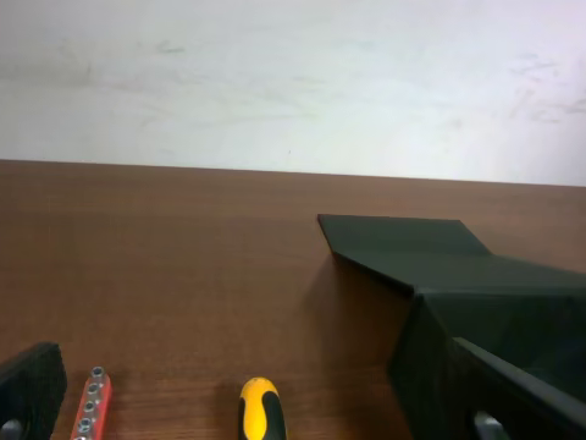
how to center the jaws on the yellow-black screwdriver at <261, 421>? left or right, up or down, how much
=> 5mm right and 137mm down
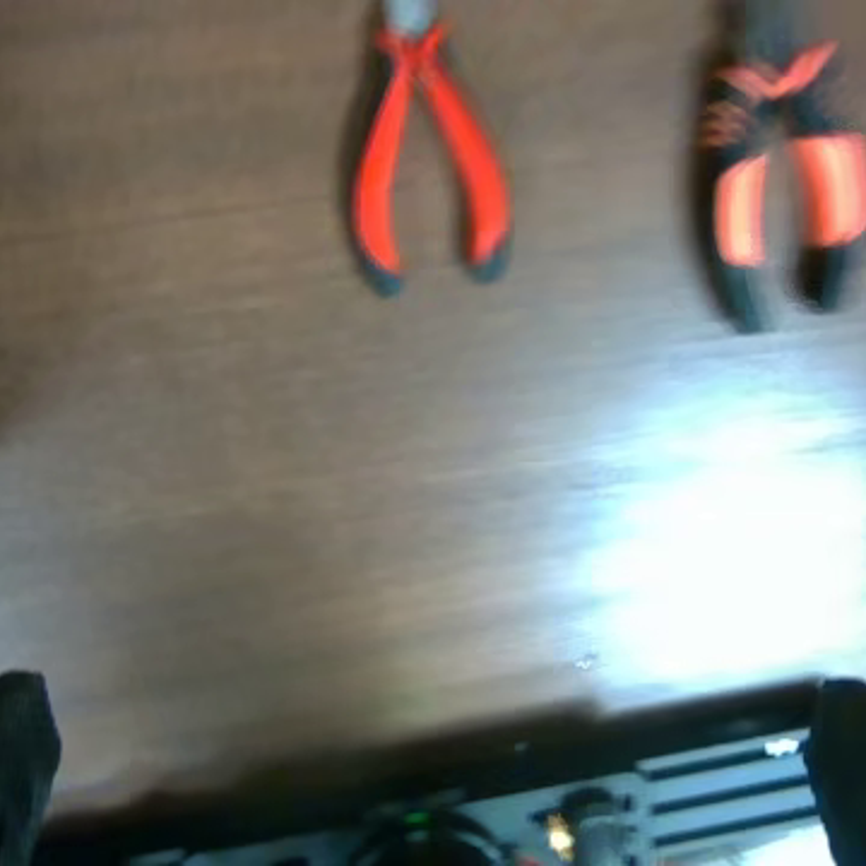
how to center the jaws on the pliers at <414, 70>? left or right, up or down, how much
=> 6mm left and 72mm up
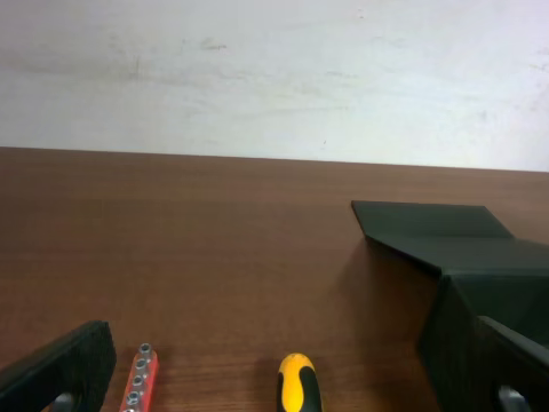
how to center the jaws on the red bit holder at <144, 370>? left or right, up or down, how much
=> 101mm left and 140mm down
